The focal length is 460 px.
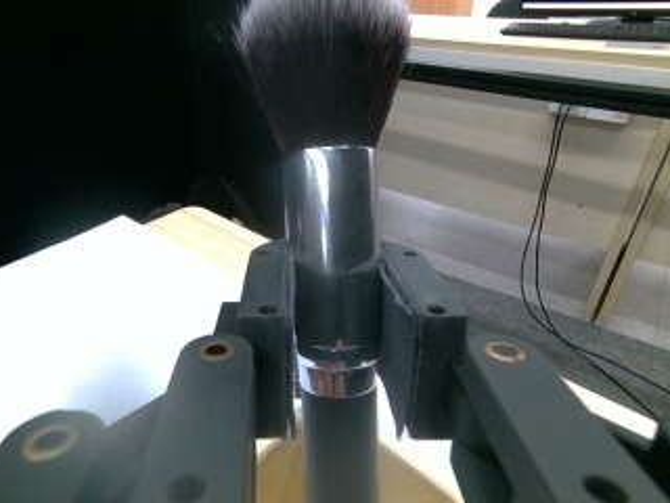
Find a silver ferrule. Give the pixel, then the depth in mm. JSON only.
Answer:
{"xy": [331, 225], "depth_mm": 93}

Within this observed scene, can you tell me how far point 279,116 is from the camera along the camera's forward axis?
0.092 meters

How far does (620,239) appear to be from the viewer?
1.256 metres

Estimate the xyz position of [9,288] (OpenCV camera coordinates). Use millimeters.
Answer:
(-314, 35, 409)

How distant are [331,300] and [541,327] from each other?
4.851ft

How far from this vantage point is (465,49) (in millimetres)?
1180

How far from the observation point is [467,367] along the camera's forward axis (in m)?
0.072

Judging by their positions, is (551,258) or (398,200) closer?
(551,258)

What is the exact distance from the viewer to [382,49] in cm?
8.8

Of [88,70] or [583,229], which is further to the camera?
[583,229]

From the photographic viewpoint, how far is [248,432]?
0.054 metres

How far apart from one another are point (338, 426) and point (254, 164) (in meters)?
1.199

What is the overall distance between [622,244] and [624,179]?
0.592 ft

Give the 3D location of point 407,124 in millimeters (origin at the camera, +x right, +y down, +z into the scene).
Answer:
(219, -392, 1429)

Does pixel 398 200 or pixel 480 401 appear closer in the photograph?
pixel 480 401

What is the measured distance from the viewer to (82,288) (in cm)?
41.2

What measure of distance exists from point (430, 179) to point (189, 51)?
2.642 feet

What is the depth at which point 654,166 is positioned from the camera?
1.139m
